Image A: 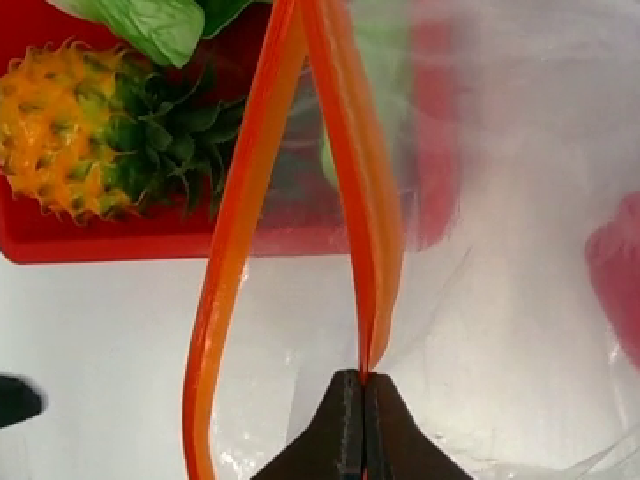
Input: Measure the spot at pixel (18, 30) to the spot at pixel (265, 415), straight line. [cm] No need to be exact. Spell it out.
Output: Twenty-eight centimetres
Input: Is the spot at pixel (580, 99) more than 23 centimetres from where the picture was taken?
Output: Yes
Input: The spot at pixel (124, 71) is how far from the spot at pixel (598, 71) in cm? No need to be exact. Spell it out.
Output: Twenty-five centimetres
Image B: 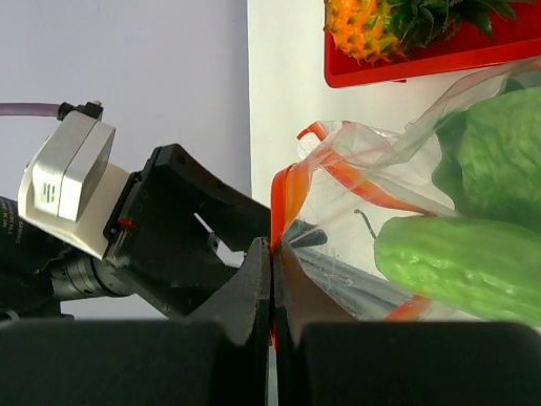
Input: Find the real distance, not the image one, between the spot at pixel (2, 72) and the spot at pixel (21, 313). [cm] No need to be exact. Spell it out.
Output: Fifty-nine centimetres
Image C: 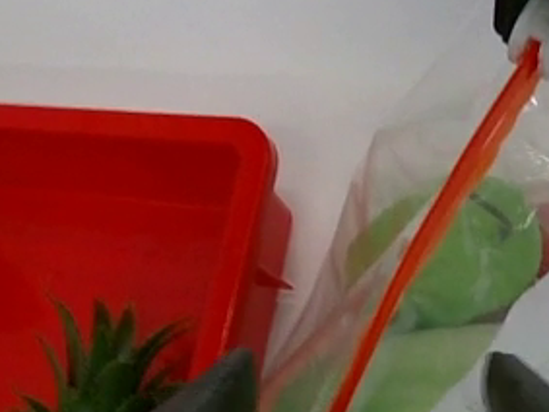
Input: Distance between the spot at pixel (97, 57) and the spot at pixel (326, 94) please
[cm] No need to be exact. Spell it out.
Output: Fifteen centimetres
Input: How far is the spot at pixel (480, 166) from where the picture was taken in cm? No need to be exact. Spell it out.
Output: Fourteen centimetres
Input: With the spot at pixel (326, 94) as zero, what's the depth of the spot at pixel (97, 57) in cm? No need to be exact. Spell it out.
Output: Seven centimetres
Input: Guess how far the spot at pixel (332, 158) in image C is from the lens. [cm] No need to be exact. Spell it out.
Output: Forty centimetres
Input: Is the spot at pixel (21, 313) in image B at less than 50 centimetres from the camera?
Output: Yes
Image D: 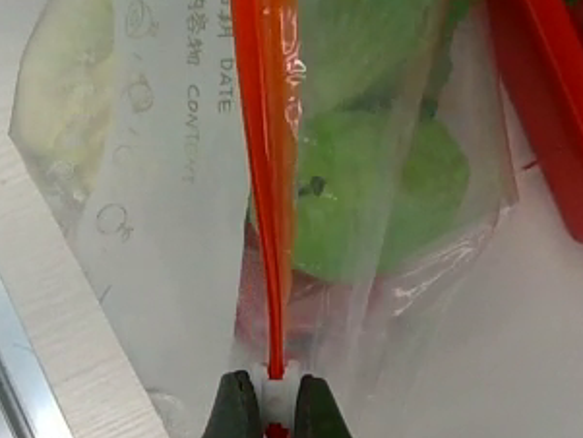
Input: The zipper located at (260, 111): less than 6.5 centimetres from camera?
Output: No
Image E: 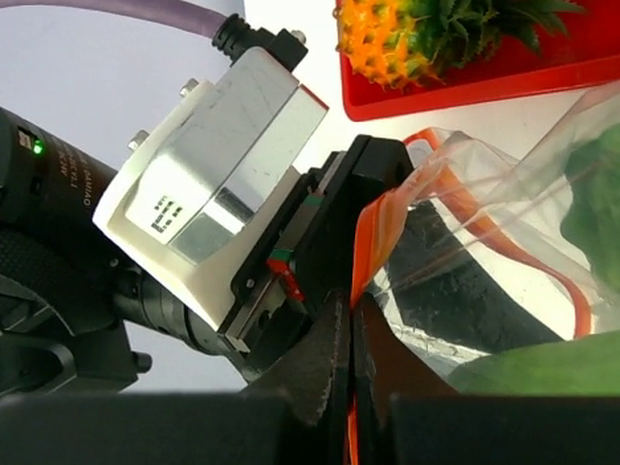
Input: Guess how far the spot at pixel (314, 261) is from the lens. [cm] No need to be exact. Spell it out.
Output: Sixteen centimetres
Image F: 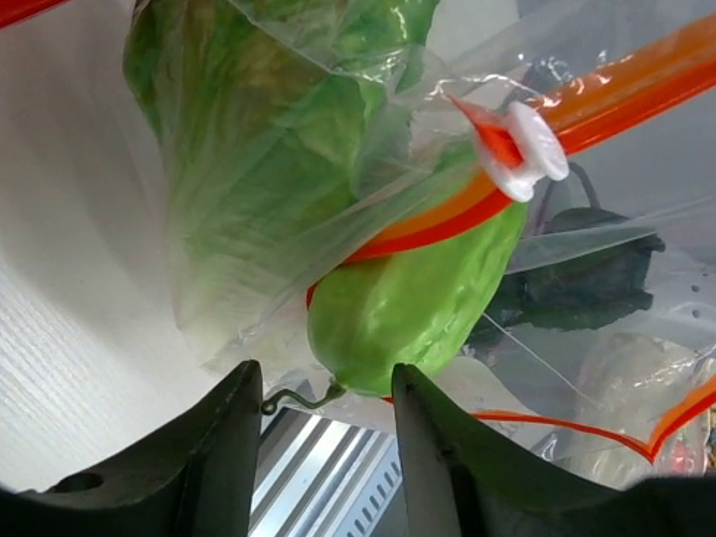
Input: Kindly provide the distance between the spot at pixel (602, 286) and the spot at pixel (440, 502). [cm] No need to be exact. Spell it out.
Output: Thirty-seven centimetres
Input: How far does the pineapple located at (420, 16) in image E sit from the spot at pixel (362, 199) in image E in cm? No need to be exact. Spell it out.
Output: Twenty-two centimetres
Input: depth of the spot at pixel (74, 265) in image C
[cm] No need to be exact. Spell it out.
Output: Forty-four centimetres
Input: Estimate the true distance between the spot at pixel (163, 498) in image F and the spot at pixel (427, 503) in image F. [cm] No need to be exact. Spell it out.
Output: Five centimetres
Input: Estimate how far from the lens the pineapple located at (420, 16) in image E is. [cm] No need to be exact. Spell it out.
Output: Thirty-four centimetres
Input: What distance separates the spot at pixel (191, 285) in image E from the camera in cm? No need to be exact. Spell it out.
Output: Fourteen centimetres
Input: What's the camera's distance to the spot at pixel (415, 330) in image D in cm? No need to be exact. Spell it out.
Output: Thirty-four centimetres
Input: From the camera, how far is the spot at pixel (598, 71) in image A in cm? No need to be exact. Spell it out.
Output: Thirty-three centimetres
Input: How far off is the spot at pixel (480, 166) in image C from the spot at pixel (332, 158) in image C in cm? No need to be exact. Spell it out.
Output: Twenty-seven centimetres
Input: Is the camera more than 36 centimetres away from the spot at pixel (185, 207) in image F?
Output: No
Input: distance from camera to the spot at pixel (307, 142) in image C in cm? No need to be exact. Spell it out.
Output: Forty-one centimetres
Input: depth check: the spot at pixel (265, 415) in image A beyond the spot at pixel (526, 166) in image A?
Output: Yes
